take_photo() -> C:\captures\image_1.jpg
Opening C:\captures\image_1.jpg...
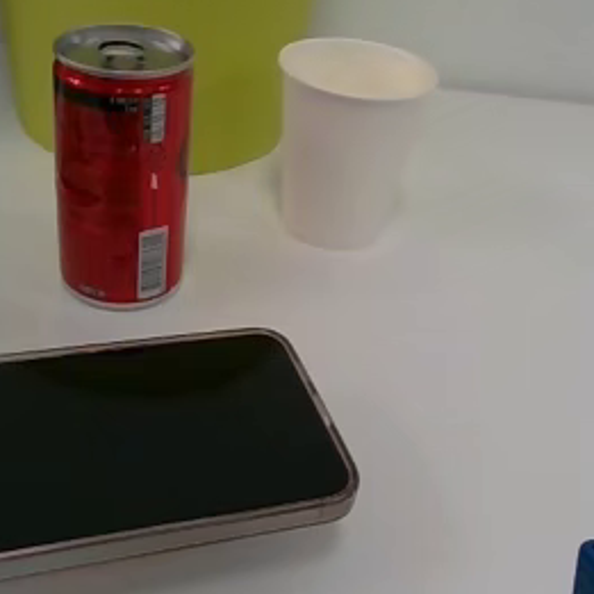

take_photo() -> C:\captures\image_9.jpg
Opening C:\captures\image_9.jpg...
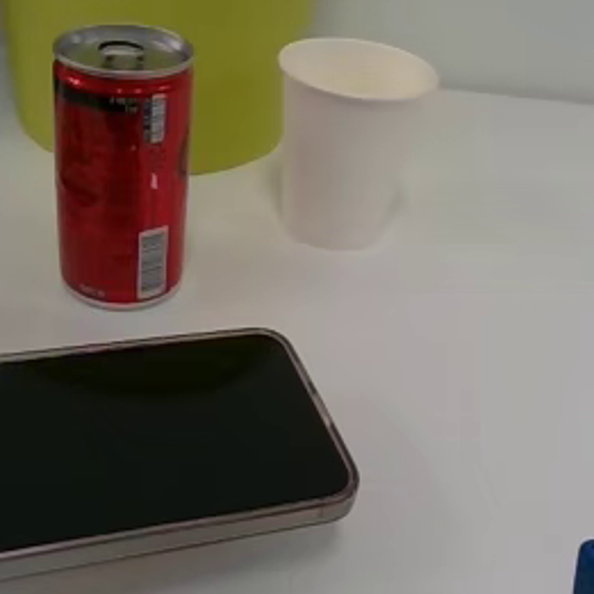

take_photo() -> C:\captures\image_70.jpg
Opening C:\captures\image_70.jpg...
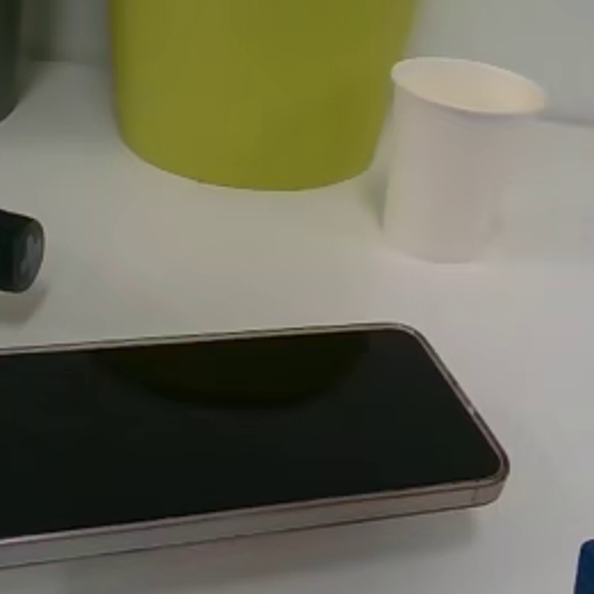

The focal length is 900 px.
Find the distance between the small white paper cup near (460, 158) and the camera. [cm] about 39.8 centimeters
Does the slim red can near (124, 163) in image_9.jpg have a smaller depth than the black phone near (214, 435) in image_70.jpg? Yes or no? no
